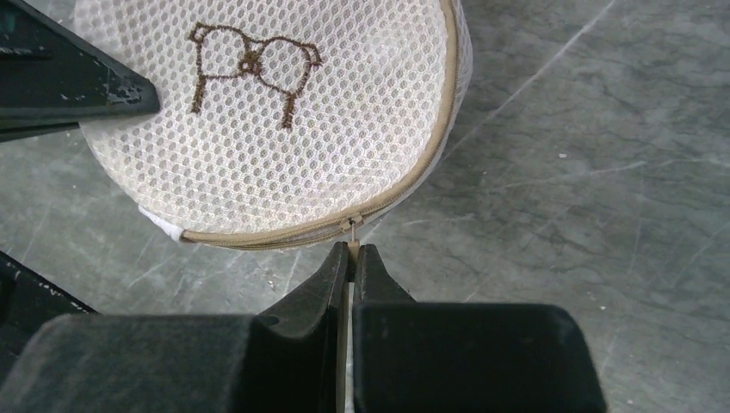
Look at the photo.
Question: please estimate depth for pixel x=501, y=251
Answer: about 23.8 cm

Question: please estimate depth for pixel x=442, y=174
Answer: about 24.7 cm

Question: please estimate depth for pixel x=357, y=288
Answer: about 9.5 cm

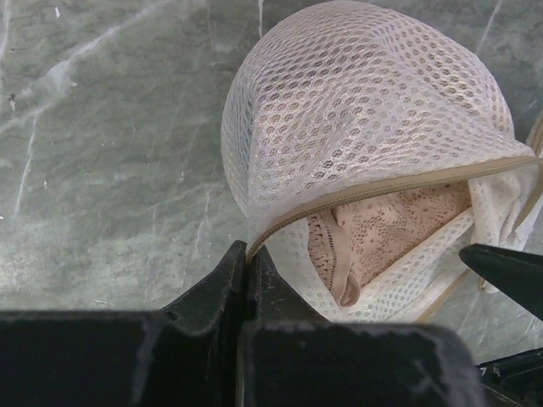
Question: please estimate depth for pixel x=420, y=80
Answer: about 14.0 cm

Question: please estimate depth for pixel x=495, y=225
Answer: about 20.7 cm

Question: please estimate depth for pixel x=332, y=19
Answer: about 16.4 cm

